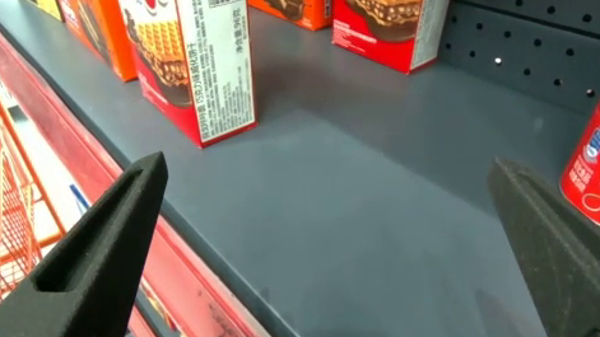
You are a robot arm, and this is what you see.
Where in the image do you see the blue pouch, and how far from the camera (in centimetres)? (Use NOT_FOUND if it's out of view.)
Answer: NOT_FOUND
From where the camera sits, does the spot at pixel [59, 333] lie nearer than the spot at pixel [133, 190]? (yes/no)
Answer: yes
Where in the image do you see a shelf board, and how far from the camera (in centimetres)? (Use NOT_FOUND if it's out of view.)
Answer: [377, 218], 23.9 cm
